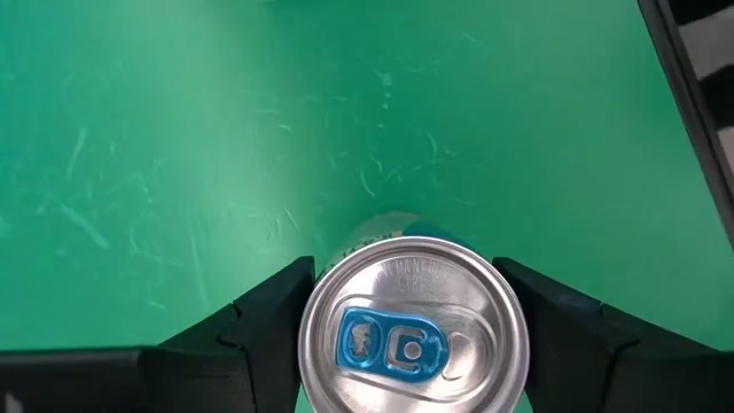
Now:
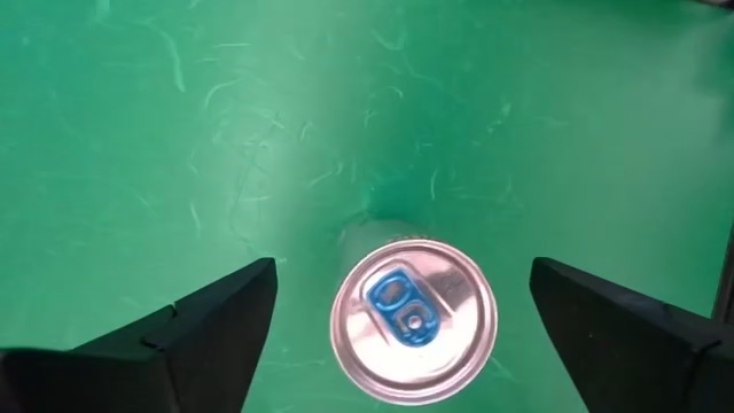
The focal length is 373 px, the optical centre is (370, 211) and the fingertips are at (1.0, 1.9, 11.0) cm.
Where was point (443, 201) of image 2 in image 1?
[384, 193]
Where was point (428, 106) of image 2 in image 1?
[319, 121]
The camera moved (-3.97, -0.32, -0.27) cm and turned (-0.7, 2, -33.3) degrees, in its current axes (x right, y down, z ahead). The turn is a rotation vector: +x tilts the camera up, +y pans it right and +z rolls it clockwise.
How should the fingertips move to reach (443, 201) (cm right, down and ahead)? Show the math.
In image 1: (384, 193)
Lens distortion: small
Without the rotation = (384, 193) rotated by (0.7, -2, 33.3) degrees = (381, 196)
Disparity in x = 381 - 443 = -62 px
Pixels from centre = 381 - 370 = 11 px
Depth = (focal length * move right - pixels from centre * move ahead) / disparity = (373 * (-3.97) - 11 * (-0.27)) / (-62) = (-1480.81 - (-2.97)) / (-62) = -1477.84 / (-62) = 23.8 cm
Right of the camera = (x - centre x) * depth / focal length = (443 - 370) * 23.8 / 373 = 4.7 cm
Down from the camera = (y - centre y) * depth / focal length = (201 - 211) * 23.8 / 373 = -0.6 cm
From the fingertips = (right, down, depth) - fingertips = (4.7, -0.6, 23.8) - (1.0, 1.9, 11.0) = (3.7, -2.5, 12.8) cm
Between the fingers? no
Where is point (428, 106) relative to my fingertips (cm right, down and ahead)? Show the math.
In image 1: (319, 121)
Lens distortion: small
Without the rotation = (319, 121) rotated by (0.7, -2, 33.3) degrees = (366, 99)
Disparity in x = 366 - 428 = -62 px
Pixels from centre = 366 - 370 = -4 px
Depth = (focal length * move right - pixels from centre * move ahead) / disparity = (373 * (-3.97) - (-4) * (-0.27)) / (-62) = (-1480.81 - 1.08) / (-62) = -1481.89 / (-62) = 23.9 cm
Right of the camera = (x - centre x) * depth / focal length = (428 - 370) * 23.9 / 373 = 3.7 cm
Down from the camera = (y - centre y) * depth / focal length = (106 - 211) * 23.9 / 373 = -6.7 cm
From the fingertips = (right, down, depth) - fingertips = (3.7, -6.7, 23.9) - (1.0, 1.9, 11.0) = (2.7, -8.6, 12.9) cm
Between the fingers? no
